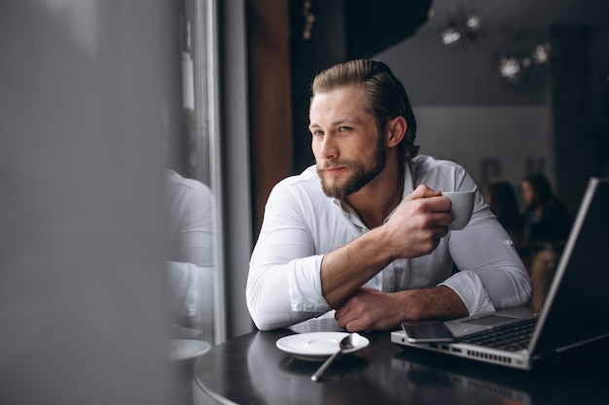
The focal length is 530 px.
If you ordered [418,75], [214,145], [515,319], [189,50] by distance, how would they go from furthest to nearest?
[418,75] → [214,145] → [189,50] → [515,319]

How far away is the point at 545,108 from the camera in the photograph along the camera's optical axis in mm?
5559

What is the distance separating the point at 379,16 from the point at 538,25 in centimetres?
285

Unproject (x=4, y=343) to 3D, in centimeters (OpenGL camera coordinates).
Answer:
(-54, -25, -96)

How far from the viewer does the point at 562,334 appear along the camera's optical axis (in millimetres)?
790

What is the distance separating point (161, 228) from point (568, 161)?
5.17m

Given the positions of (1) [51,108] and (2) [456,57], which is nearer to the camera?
(1) [51,108]

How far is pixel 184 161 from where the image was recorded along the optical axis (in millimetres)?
1689

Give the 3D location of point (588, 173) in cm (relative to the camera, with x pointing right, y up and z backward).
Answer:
(291, 30, -546)

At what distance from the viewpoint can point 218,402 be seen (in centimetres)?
72

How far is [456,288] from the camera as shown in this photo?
1286 millimetres

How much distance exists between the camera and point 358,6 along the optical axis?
3.31 metres

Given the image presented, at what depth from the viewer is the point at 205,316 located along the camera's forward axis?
6.69ft

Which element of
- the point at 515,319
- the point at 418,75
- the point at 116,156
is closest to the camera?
the point at 515,319

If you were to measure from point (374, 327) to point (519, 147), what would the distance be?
15.9 feet

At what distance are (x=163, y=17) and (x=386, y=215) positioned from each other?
2.94 ft

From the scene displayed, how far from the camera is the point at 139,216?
130 centimetres

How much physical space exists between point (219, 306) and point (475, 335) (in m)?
1.51

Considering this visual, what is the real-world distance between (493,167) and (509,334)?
470 cm

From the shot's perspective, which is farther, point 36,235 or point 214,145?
point 214,145

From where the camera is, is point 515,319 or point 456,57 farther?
point 456,57

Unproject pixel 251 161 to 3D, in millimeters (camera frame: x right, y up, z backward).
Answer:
(-230, 177, -2312)

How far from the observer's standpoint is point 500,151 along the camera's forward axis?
17.6 feet
